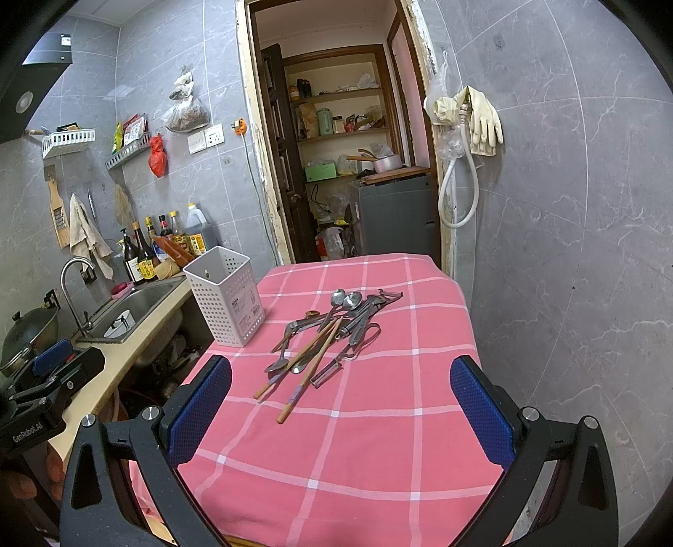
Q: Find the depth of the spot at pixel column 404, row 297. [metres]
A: Its depth is about 0.494 metres.
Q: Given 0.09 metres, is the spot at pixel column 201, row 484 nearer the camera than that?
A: no
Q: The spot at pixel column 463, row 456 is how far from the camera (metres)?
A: Close to 0.203 metres.
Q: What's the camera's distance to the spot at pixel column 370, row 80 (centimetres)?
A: The camera is 166.2 centimetres from the spot at pixel column 370, row 80.
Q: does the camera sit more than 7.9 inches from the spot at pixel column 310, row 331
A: yes
